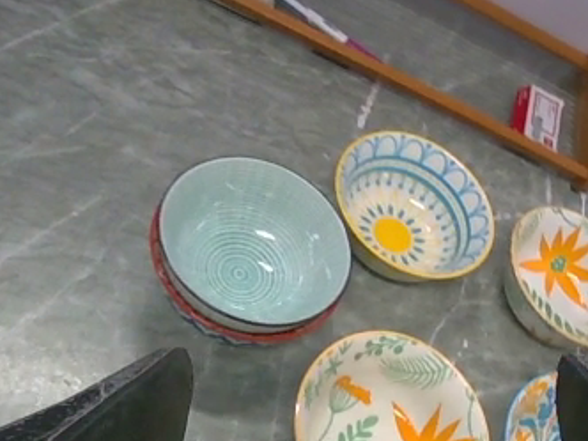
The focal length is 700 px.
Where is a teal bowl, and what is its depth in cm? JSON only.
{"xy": [255, 241], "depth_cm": 42.2}
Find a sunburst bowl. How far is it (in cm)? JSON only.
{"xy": [417, 209], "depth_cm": 53.3}
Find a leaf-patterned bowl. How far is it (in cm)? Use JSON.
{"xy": [392, 431], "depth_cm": 43.7}
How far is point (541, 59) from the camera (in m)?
0.72
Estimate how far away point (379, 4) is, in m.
0.66
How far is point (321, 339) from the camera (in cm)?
46.1
